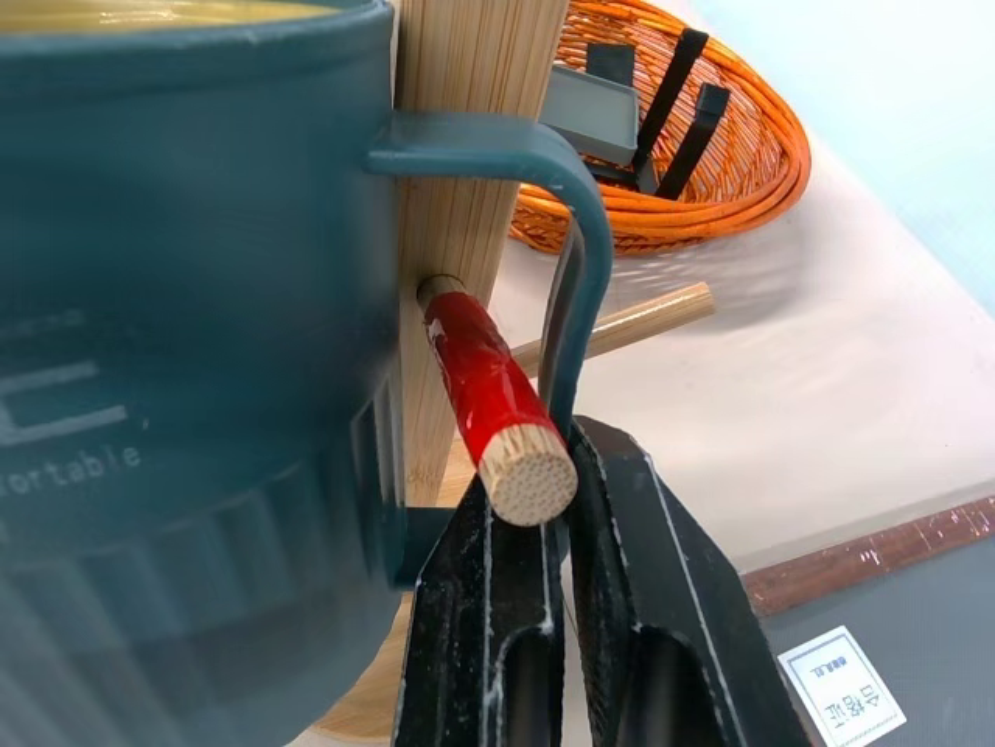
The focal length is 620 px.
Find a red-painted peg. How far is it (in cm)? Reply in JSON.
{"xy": [488, 403], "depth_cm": 7.2}
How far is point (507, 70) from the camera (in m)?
0.084
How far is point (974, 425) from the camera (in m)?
0.349
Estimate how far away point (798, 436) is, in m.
0.321
